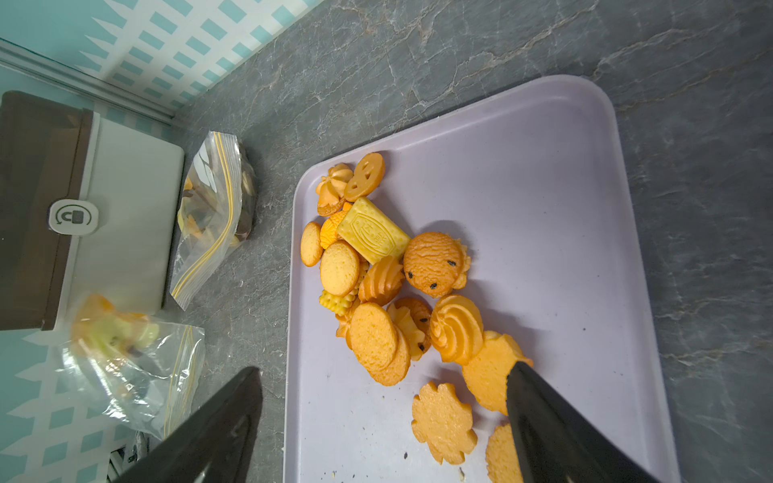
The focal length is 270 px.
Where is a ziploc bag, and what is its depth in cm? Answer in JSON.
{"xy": [215, 210], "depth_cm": 31.3}
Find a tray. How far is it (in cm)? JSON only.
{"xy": [505, 175], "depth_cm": 18.4}
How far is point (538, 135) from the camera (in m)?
0.174
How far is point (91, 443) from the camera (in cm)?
57.1
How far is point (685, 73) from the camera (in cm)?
14.1
